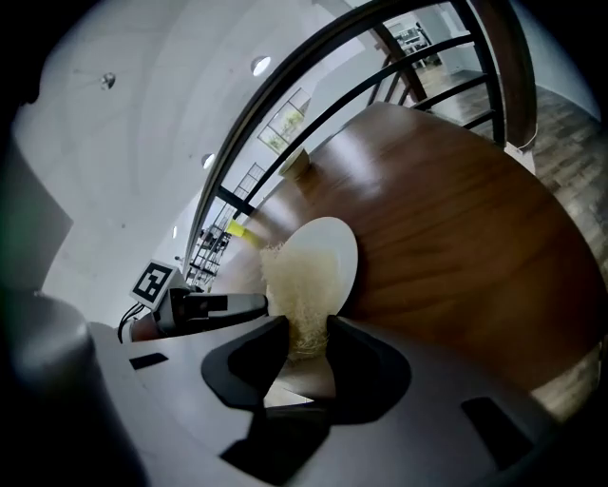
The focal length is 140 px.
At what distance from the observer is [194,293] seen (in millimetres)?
152

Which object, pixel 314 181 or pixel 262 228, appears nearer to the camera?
pixel 314 181

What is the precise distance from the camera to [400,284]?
0.100 meters

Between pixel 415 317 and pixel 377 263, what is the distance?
0.181 ft

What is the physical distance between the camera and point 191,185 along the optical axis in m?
3.674

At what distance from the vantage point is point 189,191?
3684 millimetres

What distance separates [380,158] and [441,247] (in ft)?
0.549

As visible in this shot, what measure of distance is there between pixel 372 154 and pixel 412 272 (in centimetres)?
20.3

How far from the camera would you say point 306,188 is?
321 mm

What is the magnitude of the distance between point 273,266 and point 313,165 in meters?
0.362

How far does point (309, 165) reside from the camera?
0.384 m

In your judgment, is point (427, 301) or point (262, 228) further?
point (262, 228)

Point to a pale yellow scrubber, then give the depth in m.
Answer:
(297, 291), 0.104 m

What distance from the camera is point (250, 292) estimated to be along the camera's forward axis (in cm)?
28.9

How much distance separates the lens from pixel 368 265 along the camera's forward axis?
0.425ft

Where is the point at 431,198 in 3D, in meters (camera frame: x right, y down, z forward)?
(0.115, -0.045, 0.105)

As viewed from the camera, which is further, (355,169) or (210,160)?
(210,160)

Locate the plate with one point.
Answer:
(335,249)

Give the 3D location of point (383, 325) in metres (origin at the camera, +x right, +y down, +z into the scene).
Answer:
(0.058, 0.060, 0.095)
